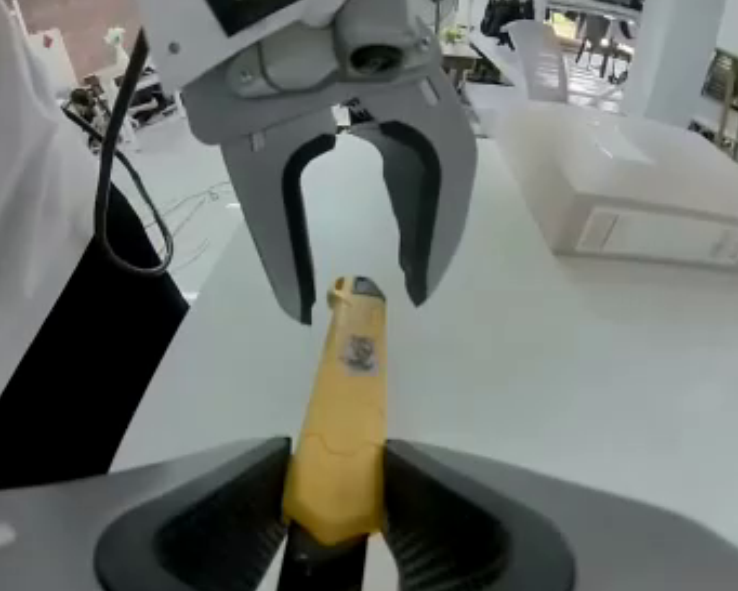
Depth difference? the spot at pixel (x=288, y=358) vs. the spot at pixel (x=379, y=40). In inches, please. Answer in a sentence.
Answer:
The additional distance from the camera to the spot at pixel (x=288, y=358), beyond the spot at pixel (x=379, y=40), is 4.1 inches.
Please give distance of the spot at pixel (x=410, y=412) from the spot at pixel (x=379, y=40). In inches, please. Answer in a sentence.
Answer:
The Euclidean distance from the spot at pixel (x=410, y=412) to the spot at pixel (x=379, y=40) measures 6.6 inches.
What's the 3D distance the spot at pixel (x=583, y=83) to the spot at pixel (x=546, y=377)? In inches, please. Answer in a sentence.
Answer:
The 3D distance between the spot at pixel (x=583, y=83) and the spot at pixel (x=546, y=377) comes to 72.5 inches.
